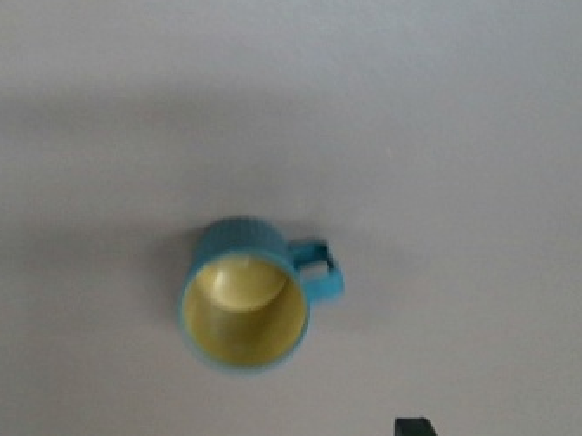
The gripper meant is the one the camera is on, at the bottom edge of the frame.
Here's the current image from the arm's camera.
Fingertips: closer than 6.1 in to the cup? No.
